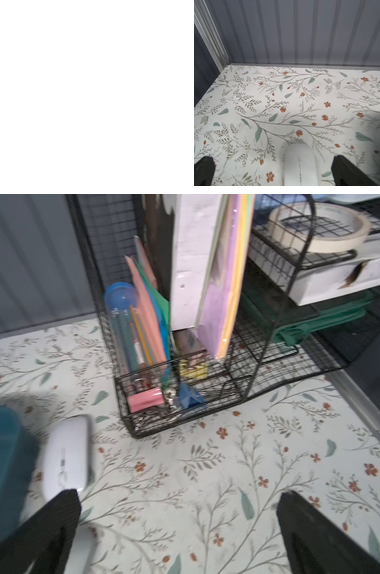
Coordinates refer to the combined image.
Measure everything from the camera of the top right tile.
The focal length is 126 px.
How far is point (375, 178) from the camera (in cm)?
21.6
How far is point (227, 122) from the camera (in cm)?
34.1
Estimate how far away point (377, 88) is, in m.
0.336
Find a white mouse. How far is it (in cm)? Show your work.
Position in the image: (301, 170)
Opposite edges: (283, 174), (318, 172)
Span in the image = sqrt((318 - 283)**2 + (174 - 172)**2) = 35 px
Actual span ~ 5.9 cm
Distance = focal length * actual span / span in the image = 126 * 5.9 / 35 = 21.2 cm
